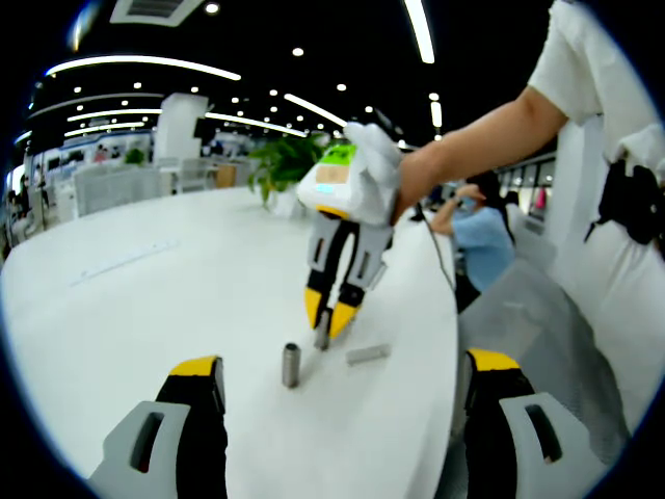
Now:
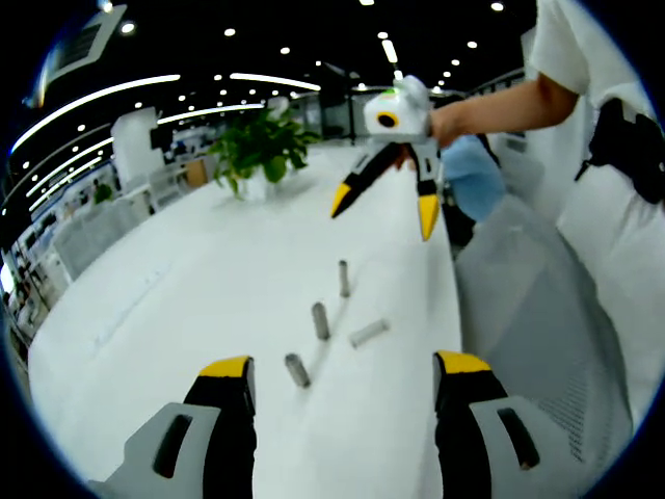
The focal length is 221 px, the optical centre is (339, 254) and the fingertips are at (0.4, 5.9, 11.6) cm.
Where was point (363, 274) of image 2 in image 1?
[369, 304]
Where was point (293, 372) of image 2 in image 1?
[286, 365]
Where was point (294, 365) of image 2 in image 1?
[292, 356]
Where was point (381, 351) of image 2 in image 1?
[376, 375]
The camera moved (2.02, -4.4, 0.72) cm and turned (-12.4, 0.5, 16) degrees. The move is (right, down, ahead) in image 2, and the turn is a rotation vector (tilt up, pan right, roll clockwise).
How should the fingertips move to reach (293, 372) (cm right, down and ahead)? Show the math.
In image 1: (286, 365)
Lens distortion: significant, but it mostly cancels in the depth
Without the rotation = (286, 365) rotated by (12.4, -0.5, -16) degrees = (312, 320)
Parallax in y = 320 - 372 = -52 px
Pixels from centre = 320 - 254 = 66 px
Depth = (focal length * move down - pixels from centre * move ahead) / parallax = (221 * (-4.4) - 66 * 0.72) / (-52) = (-972.4 - 47.52) / (-52) = -1019.92 / (-52) = 19.6 cm
Right of the camera ≈ -4.7 cm
Down from the camera ≈ 11.9 cm
Offset = (right, down, depth) - fingertips = (-4.7, 11.9, 19.6) - (0.4, 5.9, 11.6) = (-5.1, 6.0, 8.0) cm
Would closing now pinch that exact spot? no
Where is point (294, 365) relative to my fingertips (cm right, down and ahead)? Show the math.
In image 1: (292, 356)
Lens distortion: small
Without the rotation = (292, 356) rotated by (12.4, -0.5, -16) degrees = (315, 311)
Parallax in y = 311 - 365 = -54 px
Pixels from centre = 311 - 254 = 57 px
Depth = (focal length * move down - pixels from centre * move ahead) / parallax = (221 * (-4.4) - 57 * 0.72) / (-54) = (-972.4 - 41.04) / (-54) = -1013.44 / (-54) = 18.8 cm
Right of the camera ≈ -4.3 cm
Down from the camera ≈ 10.6 cm
Offset = (right, down, depth) - fingertips = (-4.3, 10.6, 18.8) - (0.4, 5.9, 11.6) = (-4.7, 4.7, 7.2) cm
Would closing now pinch that exact spot? no
